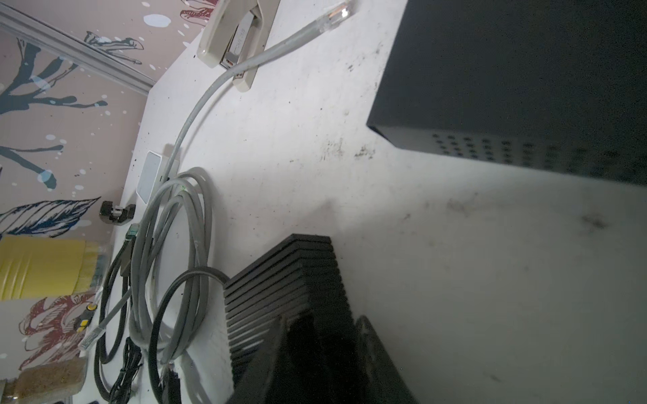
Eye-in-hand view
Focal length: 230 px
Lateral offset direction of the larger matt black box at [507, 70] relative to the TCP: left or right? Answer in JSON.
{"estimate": "right"}
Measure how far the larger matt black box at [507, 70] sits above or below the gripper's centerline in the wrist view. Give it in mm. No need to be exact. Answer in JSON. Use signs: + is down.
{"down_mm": -89}
